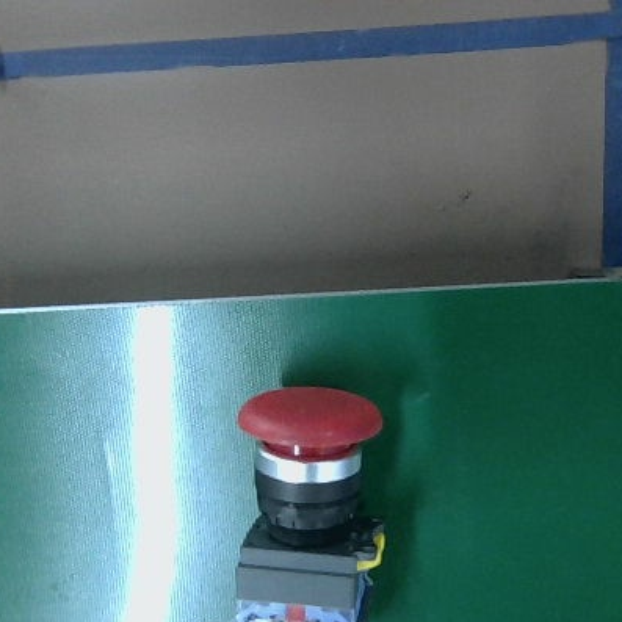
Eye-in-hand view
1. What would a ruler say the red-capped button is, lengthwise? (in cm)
3.9 cm
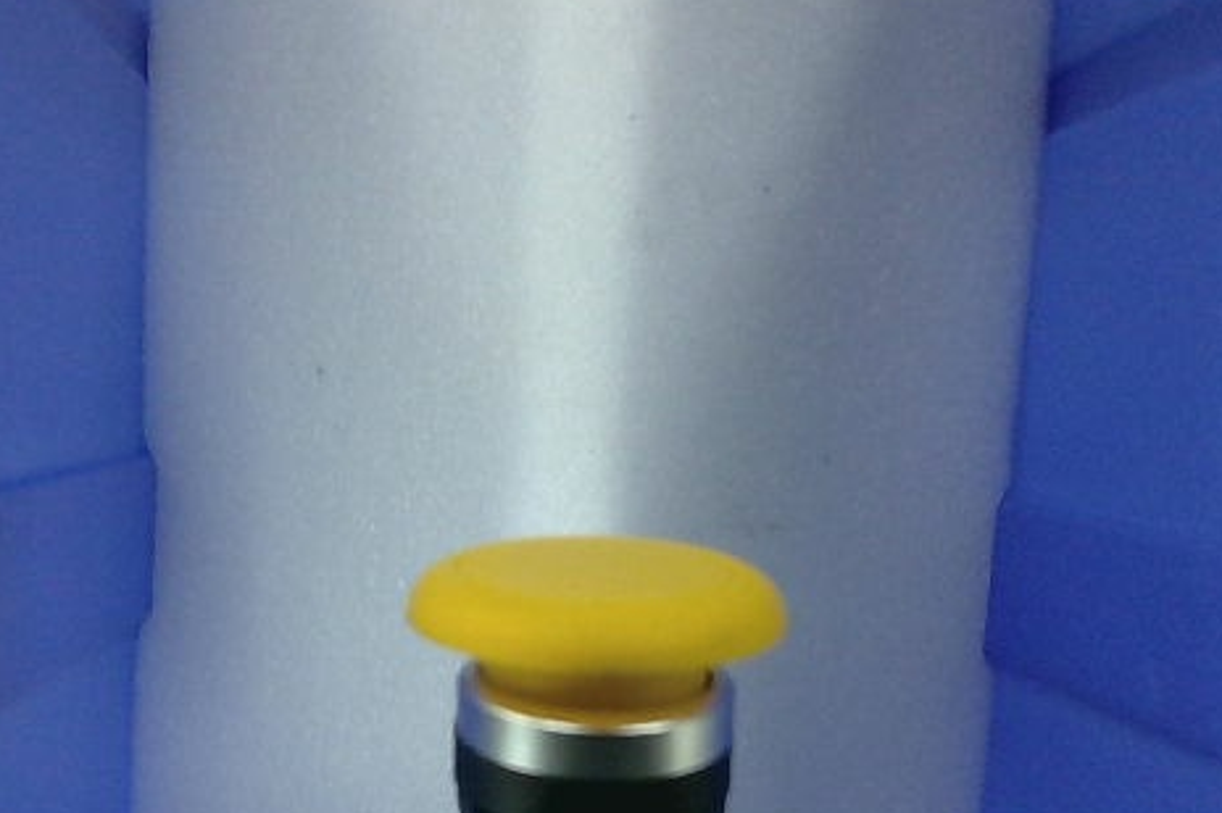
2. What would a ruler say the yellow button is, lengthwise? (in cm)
4.1 cm
